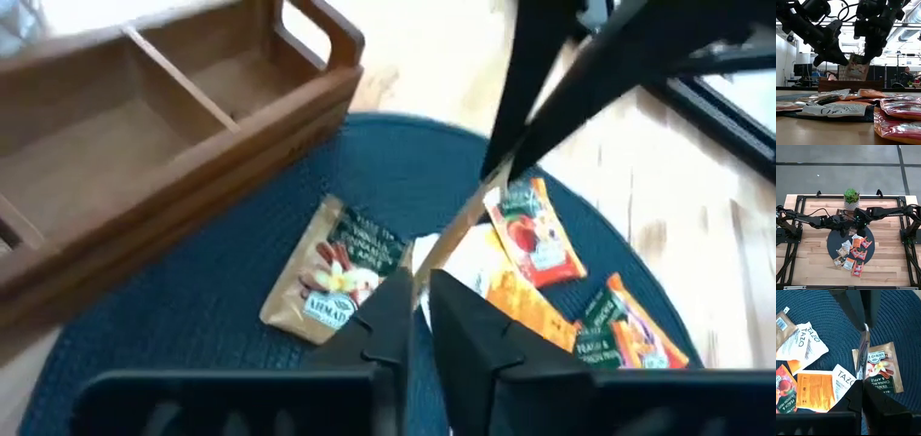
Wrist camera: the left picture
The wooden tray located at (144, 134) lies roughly 16.7 cm from the fingertips.
